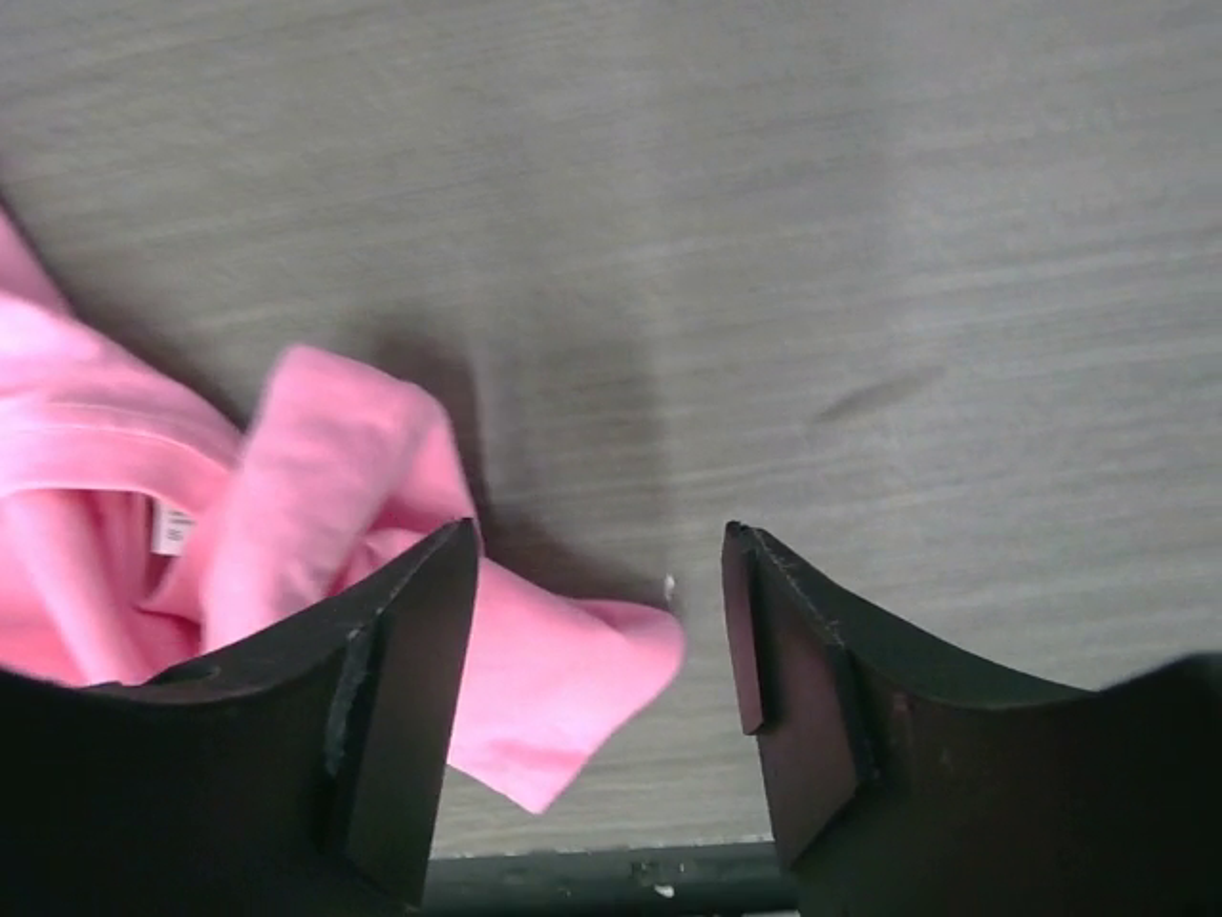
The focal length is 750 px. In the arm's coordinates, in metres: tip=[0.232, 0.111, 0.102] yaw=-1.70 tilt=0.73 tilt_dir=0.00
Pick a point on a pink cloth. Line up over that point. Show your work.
Pink cloth: pixel (346, 472)
Spot straight below the gripper: (635, 474)
Offset right in the image ≈ -0.075 m
Offset up in the image ≈ 0.005 m
Image right, in the arm's axes = (cos(yaw), sin(yaw)) = (cos(-1.70), sin(-1.70)) = (-0.129, -0.992)
Image up, in the arm's axes = (-sin(yaw), cos(yaw)) = (0.992, -0.129)
Move = offset right × image right + offset up × image up = -0.075 × (-0.129, -0.992) + 0.005 × (0.992, -0.129) = (0.015, 0.074) m
New position = tip + move = (0.232, 0.111) + (0.015, 0.074) = (0.247, 0.185) m
Distance to move = √(0.015² + 0.074²) = 0.076 m
Already lined up (within 0.02 m)? 0.076 ≥ 0.02, so no
